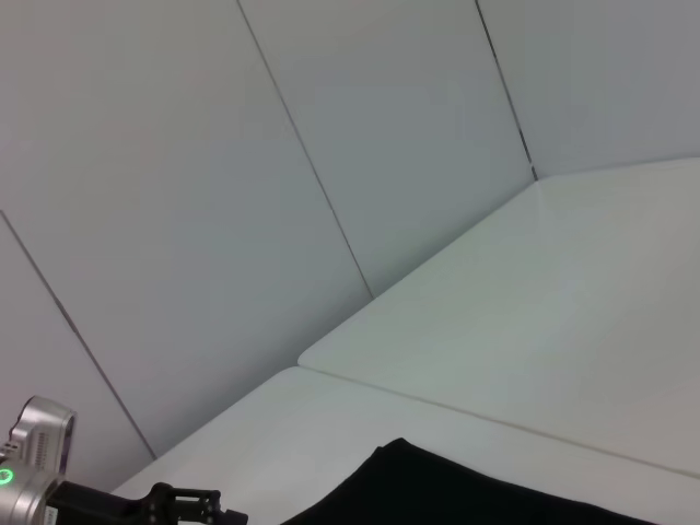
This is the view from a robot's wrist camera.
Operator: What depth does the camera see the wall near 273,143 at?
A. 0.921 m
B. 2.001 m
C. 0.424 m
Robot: A
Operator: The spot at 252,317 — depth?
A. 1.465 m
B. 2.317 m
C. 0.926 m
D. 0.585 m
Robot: C
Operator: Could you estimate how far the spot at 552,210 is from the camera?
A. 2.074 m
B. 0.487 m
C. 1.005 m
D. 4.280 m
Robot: C
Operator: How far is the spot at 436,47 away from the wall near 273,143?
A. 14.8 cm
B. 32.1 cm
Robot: B
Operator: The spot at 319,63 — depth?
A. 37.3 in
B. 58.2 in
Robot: A
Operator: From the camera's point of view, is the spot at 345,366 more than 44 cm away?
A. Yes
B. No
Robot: A
